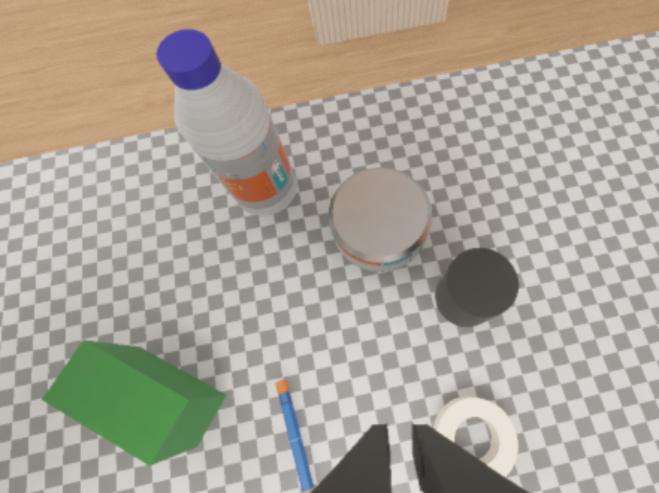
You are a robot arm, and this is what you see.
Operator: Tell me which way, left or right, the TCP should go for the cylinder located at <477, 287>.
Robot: Right.
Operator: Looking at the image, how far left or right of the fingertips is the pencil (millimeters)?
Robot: Left by 68 millimeters.
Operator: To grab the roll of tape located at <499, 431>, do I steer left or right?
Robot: Right.
